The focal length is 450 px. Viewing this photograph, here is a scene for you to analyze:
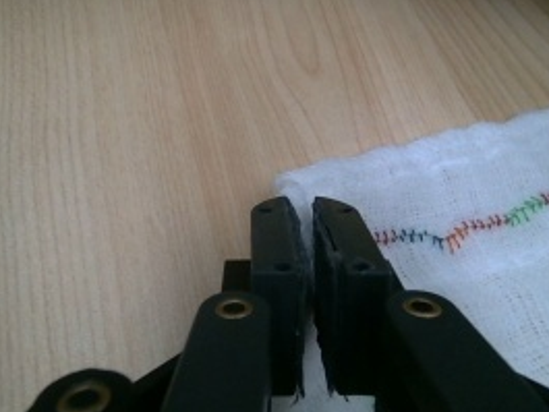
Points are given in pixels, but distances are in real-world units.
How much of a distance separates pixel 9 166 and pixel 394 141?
11.0 centimetres

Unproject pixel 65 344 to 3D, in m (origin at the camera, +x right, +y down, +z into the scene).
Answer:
(-0.047, 0.031, 0.100)

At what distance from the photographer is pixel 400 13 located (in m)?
0.165

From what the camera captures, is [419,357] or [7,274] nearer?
[419,357]

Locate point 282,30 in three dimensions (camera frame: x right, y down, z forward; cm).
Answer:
(0.3, -6.0, 15.3)

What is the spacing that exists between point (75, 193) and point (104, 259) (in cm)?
2.0

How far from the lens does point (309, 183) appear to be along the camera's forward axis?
4.72 inches

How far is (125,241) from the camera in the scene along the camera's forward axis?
4.44 inches

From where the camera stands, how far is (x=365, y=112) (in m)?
0.142

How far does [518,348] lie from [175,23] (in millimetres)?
134

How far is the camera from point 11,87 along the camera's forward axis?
0.128m

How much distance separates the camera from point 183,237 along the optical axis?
116 millimetres

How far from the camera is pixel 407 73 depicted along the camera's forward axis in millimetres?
152

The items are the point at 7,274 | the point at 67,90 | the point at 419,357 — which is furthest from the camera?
the point at 67,90

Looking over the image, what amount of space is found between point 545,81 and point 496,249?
0.085m

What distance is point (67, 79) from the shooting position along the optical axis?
5.18 inches

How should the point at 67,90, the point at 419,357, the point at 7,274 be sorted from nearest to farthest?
the point at 419,357
the point at 7,274
the point at 67,90

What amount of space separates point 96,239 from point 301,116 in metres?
0.069

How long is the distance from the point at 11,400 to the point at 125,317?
0.028 metres

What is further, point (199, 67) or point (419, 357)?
point (199, 67)

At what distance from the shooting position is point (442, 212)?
0.373 ft

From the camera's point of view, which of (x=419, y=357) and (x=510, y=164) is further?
(x=510, y=164)

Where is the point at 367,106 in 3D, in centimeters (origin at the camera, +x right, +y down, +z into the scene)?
(3.0, -3.2, 14.3)
